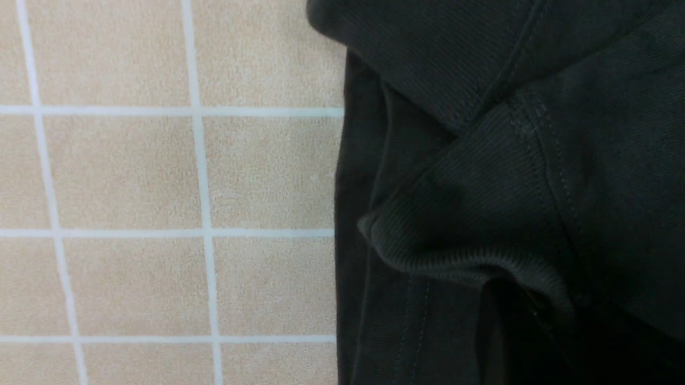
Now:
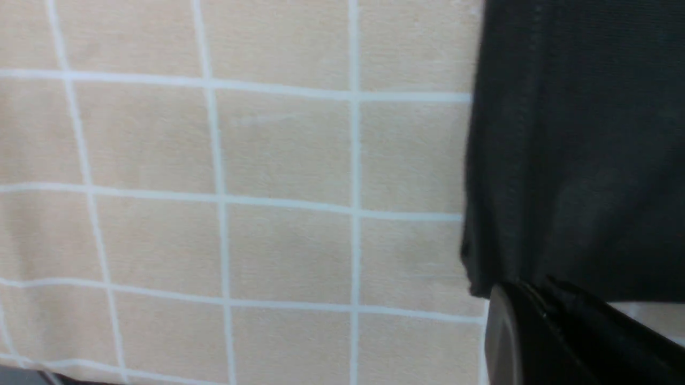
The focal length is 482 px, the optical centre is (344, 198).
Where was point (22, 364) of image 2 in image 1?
out of view
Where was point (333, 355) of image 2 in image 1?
out of view
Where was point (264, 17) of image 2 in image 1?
out of view
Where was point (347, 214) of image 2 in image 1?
out of view
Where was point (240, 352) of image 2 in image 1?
out of view
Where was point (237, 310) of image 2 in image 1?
out of view
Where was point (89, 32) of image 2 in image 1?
out of view
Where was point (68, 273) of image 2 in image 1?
out of view
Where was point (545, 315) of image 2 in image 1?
on the gripper
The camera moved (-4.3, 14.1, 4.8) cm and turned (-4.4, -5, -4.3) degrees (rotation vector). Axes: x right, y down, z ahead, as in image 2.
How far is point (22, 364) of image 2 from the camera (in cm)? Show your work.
Same point in image 1: out of view, so can't triangulate
Depth by eye ≈ 21.0 cm
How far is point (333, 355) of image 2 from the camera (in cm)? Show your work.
Same point in image 1: out of view, so can't triangulate
Depth by eye ≈ 19.2 cm
